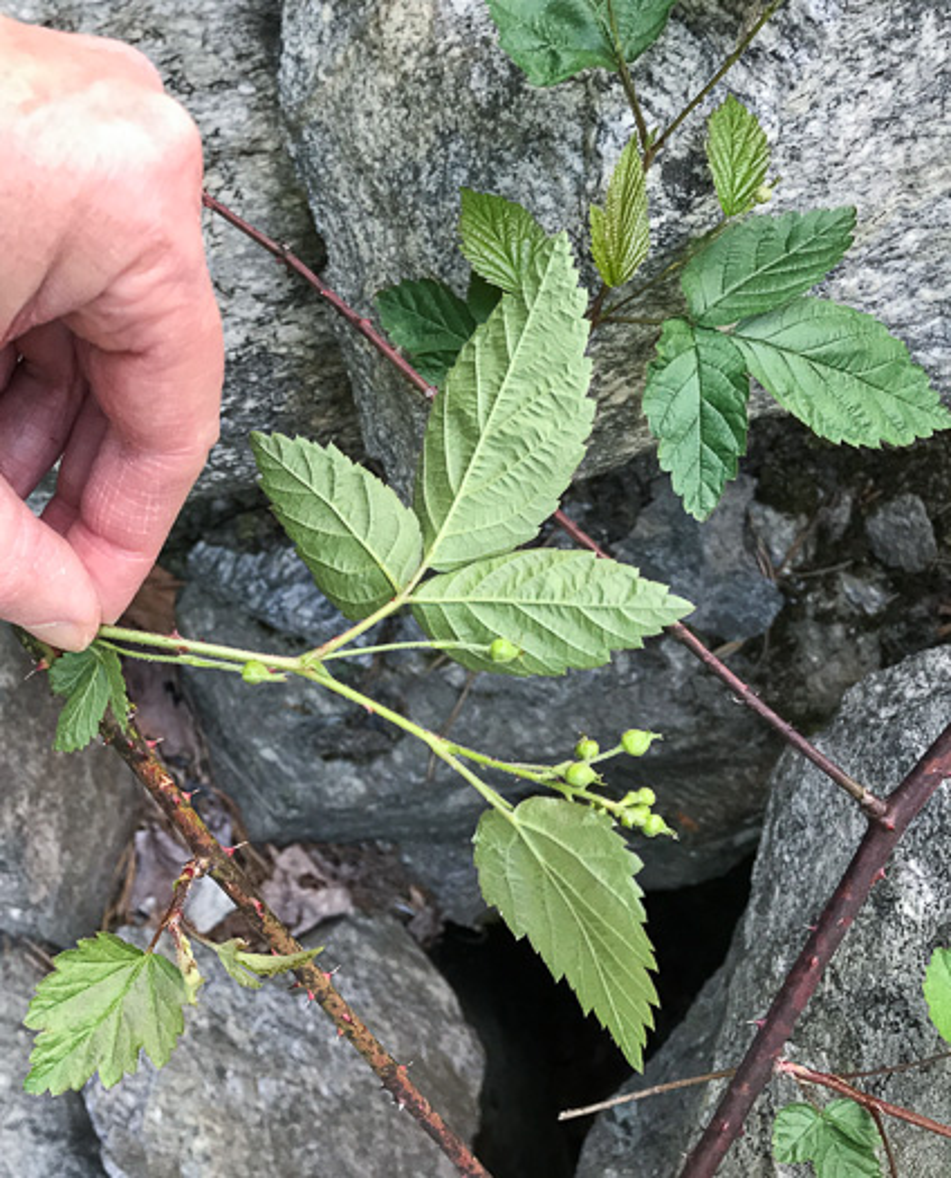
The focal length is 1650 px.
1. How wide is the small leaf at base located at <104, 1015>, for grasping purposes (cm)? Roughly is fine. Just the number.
4
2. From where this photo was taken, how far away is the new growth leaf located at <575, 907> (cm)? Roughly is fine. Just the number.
30
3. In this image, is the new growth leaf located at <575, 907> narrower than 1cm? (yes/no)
no
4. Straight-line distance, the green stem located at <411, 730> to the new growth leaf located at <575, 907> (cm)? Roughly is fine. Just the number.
5
